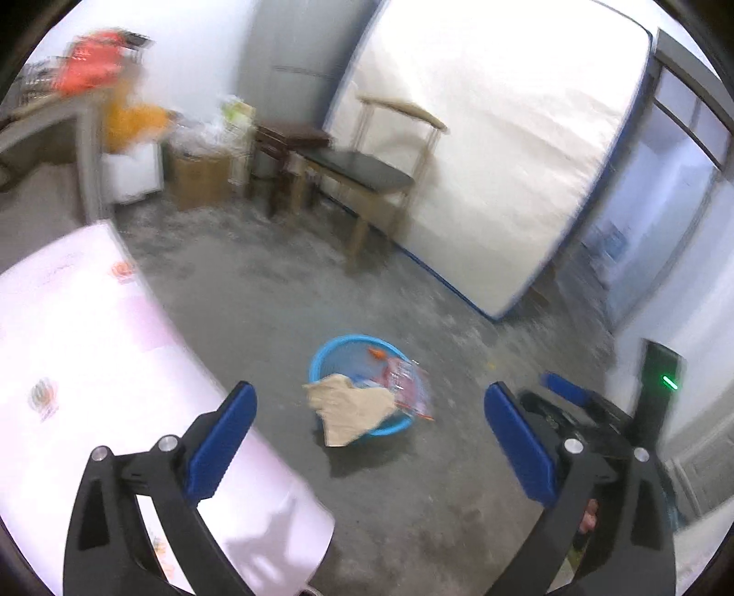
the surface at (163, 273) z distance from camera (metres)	0.866
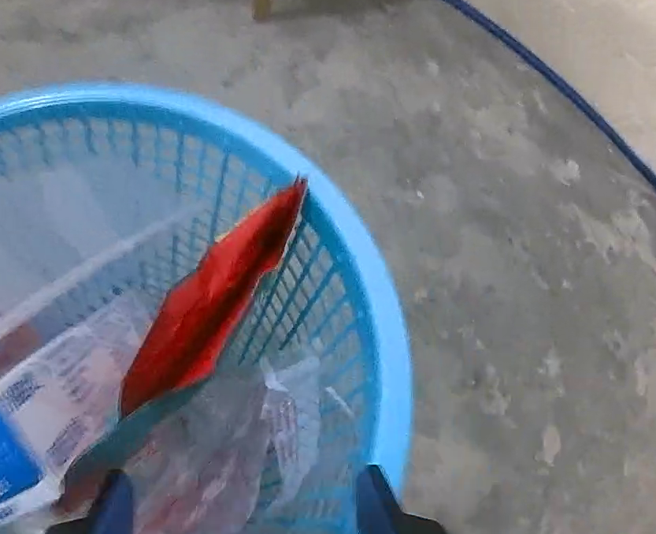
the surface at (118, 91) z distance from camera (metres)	0.228
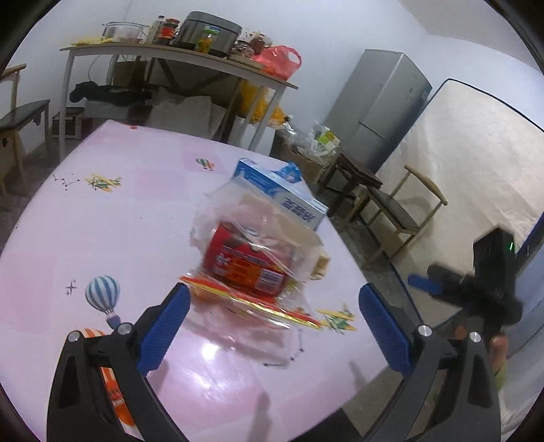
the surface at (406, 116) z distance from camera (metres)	1.531
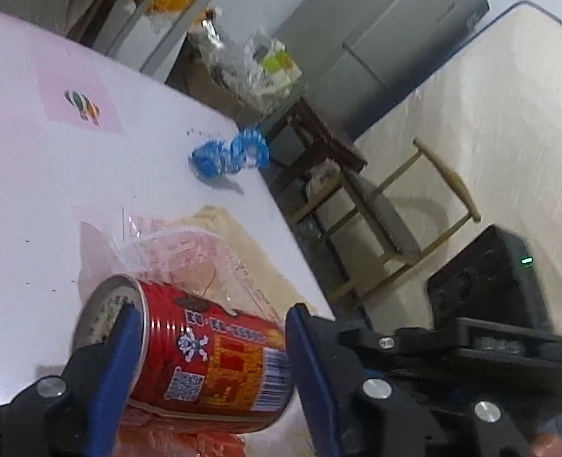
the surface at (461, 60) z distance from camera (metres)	1.803
